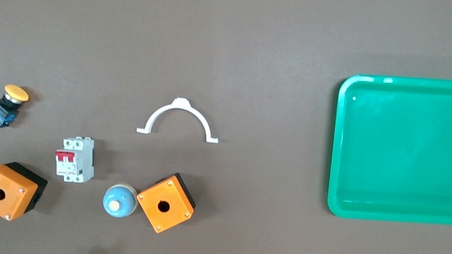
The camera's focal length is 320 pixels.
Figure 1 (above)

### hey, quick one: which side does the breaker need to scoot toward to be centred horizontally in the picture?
right

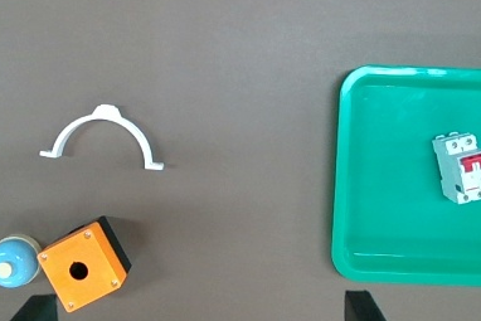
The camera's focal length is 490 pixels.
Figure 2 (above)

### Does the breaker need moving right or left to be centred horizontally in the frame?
left

